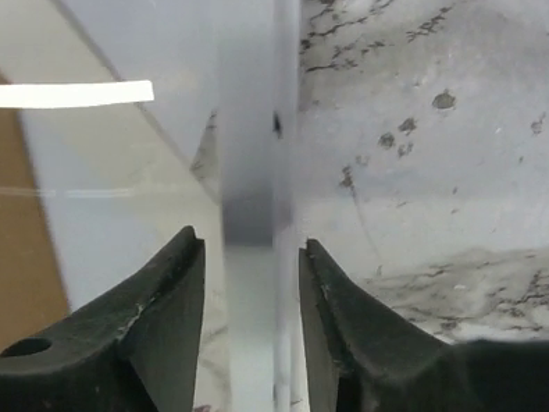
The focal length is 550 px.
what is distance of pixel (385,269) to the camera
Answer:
Around 18.3 cm.
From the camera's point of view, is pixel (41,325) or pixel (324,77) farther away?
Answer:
Pixel (41,325).
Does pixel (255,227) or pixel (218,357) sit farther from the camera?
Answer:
Pixel (218,357).
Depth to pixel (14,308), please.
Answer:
Around 19.5 cm.
